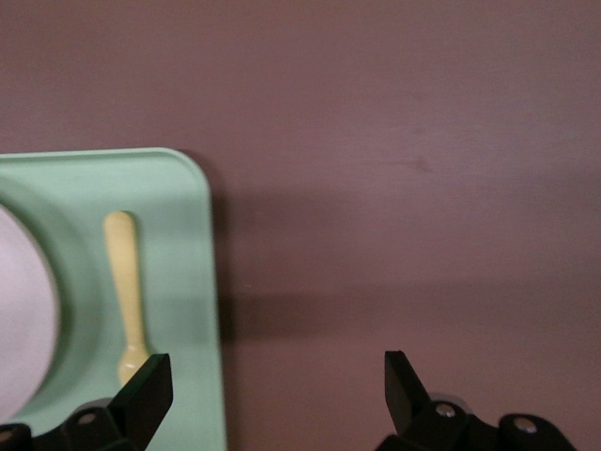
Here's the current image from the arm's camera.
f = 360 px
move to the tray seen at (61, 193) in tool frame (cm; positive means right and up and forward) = (-16.6, +7.2, +11.2)
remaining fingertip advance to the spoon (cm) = 10.7
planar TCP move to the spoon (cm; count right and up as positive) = (-12.2, +4.9)
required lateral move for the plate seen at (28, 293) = left
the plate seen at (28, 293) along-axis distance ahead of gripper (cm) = 11.1
